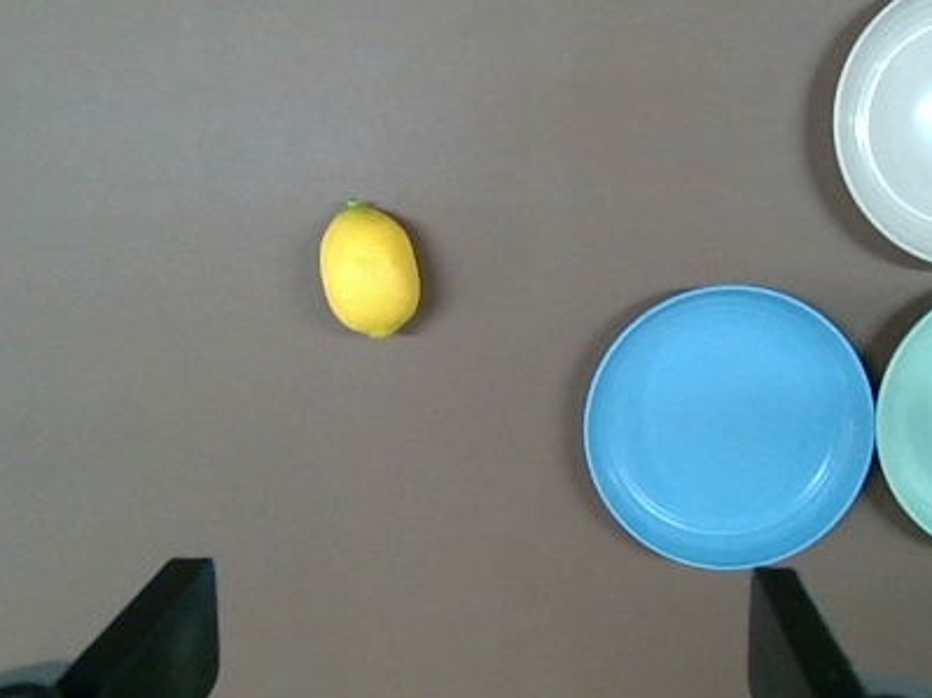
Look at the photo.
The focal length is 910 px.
Prompt: Does the lemon at (372, 276) lie left or right of the jaws?
Response: left

Prompt: Looking at the wrist feed, should the fingers be moved up or down to point at the lemon at (372, 276)?
Response: up

Prompt: Approach-axis distance from fingertips to the lemon at (372, 276), please. Roughly is fine.
Response: roughly 40 cm

